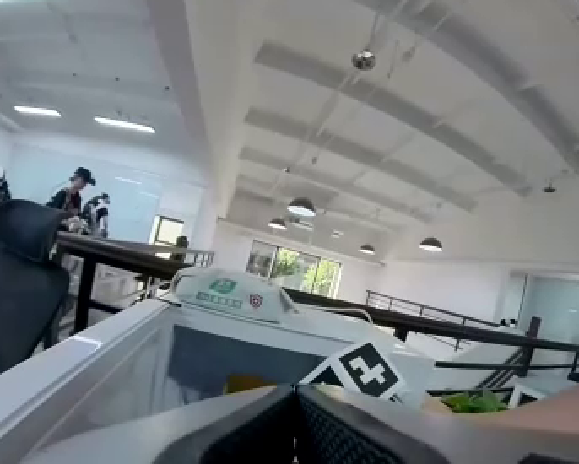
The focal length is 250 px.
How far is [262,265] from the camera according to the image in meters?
5.67

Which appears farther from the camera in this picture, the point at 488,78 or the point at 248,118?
the point at 248,118

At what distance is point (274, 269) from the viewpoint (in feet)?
18.77

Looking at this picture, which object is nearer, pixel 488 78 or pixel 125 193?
pixel 488 78

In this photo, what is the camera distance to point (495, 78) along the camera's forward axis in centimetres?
212.6

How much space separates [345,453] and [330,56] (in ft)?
12.13

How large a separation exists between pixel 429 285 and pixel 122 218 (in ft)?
22.29

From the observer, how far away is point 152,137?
4583 mm

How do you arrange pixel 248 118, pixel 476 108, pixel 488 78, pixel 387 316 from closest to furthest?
pixel 387 316
pixel 488 78
pixel 476 108
pixel 248 118

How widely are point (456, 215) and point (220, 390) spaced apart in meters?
6.56

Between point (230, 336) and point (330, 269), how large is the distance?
18.173ft

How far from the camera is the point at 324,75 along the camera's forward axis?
10.423 ft

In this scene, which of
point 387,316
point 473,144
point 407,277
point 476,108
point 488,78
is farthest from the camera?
point 407,277

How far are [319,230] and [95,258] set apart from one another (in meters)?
5.38

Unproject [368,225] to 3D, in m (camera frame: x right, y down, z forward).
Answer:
(1.959, -0.186, 6.151)

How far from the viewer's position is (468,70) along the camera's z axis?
2.35 meters

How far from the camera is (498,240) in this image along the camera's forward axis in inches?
185.05

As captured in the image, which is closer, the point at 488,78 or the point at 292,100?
the point at 488,78

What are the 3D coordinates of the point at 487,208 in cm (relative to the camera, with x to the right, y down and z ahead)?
(452.9, -64.0, 502.3)

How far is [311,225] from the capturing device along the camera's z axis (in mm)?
6008

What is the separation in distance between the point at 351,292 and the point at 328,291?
2.800 ft

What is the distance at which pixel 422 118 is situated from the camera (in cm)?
349.8

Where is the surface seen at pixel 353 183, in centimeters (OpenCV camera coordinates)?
(139.4, -108.5, 546.7)
